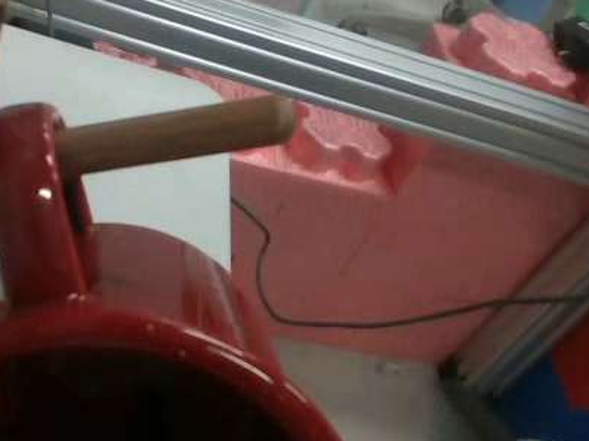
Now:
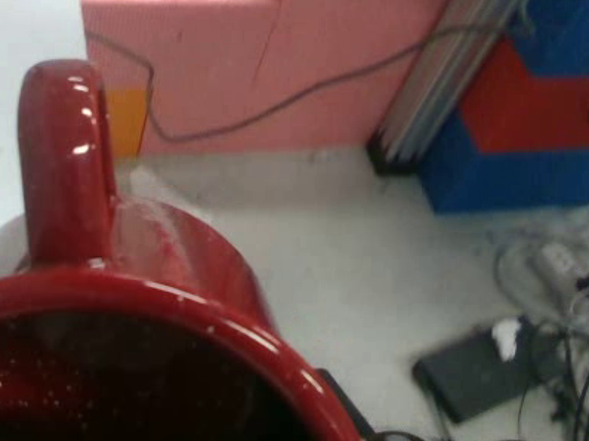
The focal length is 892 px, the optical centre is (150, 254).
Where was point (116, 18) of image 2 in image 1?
hidden
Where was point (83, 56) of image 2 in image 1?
[227, 206]
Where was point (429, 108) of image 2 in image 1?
[523, 345]
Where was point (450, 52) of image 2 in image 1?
[561, 291]
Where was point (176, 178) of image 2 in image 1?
hidden
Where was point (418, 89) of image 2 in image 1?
[514, 322]
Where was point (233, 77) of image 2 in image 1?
[321, 263]
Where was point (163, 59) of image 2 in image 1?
[254, 228]
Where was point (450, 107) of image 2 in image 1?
[545, 349]
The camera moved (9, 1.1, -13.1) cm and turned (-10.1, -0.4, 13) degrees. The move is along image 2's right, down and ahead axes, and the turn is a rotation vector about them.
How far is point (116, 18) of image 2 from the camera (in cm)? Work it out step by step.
Same point in image 1: hidden, so can't triangulate
Estimated depth: about 117.7 cm
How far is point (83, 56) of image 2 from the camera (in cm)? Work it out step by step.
Same point in image 1: (227, 206)
Lens distortion: small
Without the rotation = (227, 206) rotated by (10.1, 0.4, -13) degrees = (204, 29)
Shift in x = 204 - 83 = 121 px
Pixels from centre = 204 - 150 = 54 px
Depth = (focal length * move right - pixels from centre * move ahead) / shift = (892 * 9 - 54 * (-13.1)) / 121 = (8028 - (-707.4)) / 121 = 8735.4 / 121 = 72.2 cm
